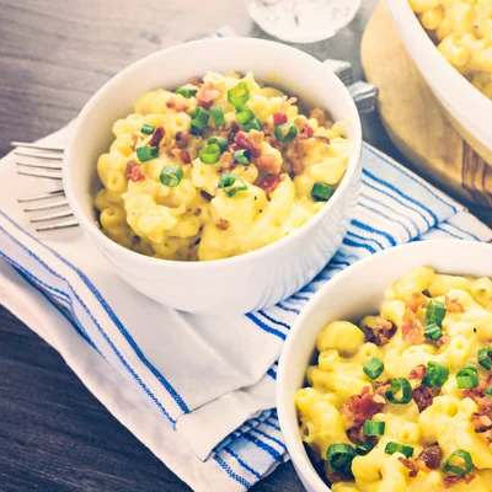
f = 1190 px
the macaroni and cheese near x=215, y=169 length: 106 millimeters
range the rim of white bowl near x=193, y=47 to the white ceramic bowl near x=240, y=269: 119 millimeters
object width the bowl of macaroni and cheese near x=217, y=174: 123 millimeters
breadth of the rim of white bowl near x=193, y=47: 126 millimeters
